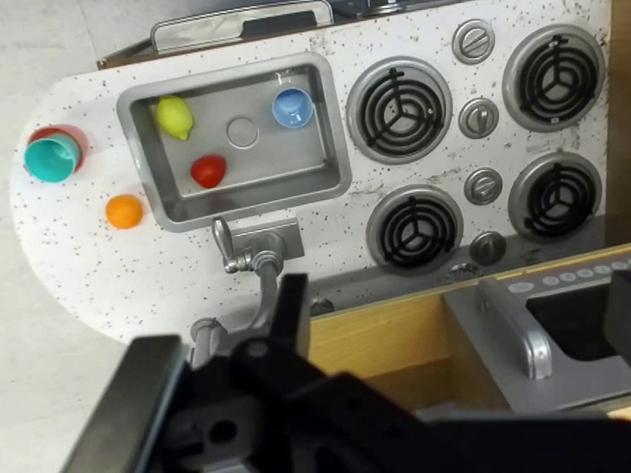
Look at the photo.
Query: depth of the spot at x=482, y=62
In centimetres, please.
Result: 65.3 cm
Query: depth of the faucet at x=266, y=247
In centimetres, please.
Result: 68.3 cm
Query: depth of the spot at x=120, y=203
In centimetres, please.
Result: 67.4 cm
Query: depth of the blue cup at x=292, y=106
In centimetres, please.
Result: 67.4 cm
Query: depth of the red fruit at x=208, y=172
In centimetres, please.
Result: 72.6 cm
